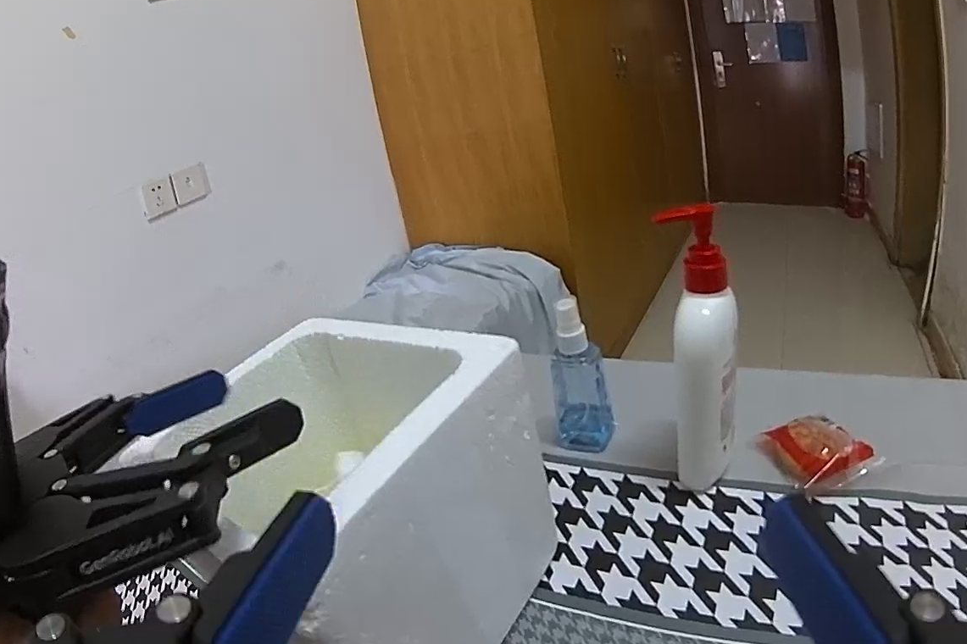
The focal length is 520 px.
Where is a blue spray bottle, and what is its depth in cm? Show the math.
Location: (578, 364)
Edges: (552, 377), (603, 372)
Span in the image = √((603 - 552)² + (377 - 372)²) = 51 px
Real span ≈ 3.9 cm
Distance from the camera = focal length · real span / span in the image = 520 · 3.9 / 51 = 39.8 cm
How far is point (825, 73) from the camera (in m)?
2.798
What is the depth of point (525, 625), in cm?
28.6
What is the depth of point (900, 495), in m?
0.304
